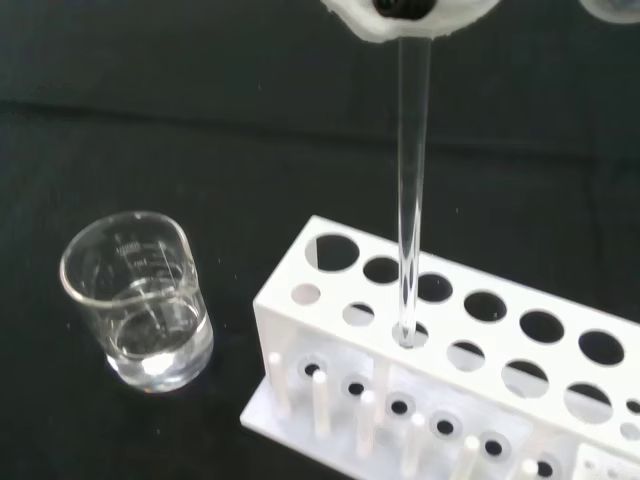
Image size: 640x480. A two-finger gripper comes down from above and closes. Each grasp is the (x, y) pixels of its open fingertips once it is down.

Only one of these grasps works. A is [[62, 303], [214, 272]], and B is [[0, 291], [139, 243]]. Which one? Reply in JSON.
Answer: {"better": "A", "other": "finger_hits_object"}

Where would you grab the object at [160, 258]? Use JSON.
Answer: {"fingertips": [[58, 320], [211, 259]]}

